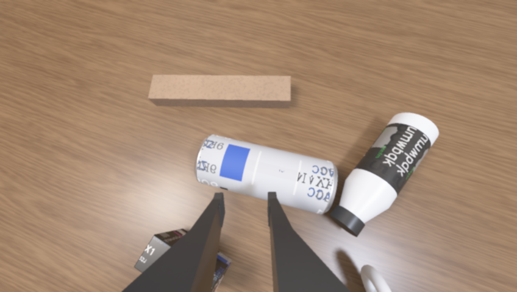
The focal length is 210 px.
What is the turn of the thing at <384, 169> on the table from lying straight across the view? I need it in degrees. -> About 49°
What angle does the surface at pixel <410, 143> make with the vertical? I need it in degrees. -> About 89°
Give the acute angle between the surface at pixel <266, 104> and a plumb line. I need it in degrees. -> About 0°
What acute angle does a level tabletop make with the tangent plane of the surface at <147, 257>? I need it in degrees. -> About 0°
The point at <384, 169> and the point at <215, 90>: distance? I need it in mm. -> About 200 mm
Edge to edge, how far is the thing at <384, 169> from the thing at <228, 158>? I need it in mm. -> About 5 mm
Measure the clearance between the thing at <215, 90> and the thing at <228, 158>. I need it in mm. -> About 48 mm
